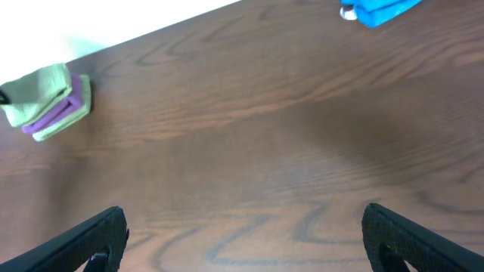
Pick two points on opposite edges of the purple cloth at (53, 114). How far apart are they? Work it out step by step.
Real size ≈ 14.5 cm
Endpoints: (37, 131), (81, 86)
Size in the image = √((81 - 37)² + (131 - 86)²) = 63 px
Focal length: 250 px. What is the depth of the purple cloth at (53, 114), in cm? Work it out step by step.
Distance = focal length × real size / size in the image = 250 × 14.5 / 63 = 57.5 cm
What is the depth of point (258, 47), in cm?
52.7
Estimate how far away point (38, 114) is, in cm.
54.1
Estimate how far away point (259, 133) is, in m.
0.437
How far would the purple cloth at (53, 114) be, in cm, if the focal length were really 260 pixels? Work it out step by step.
Distance = focal length × real size / size in the image = 260 × 14.5 / 63 = 59.8 cm
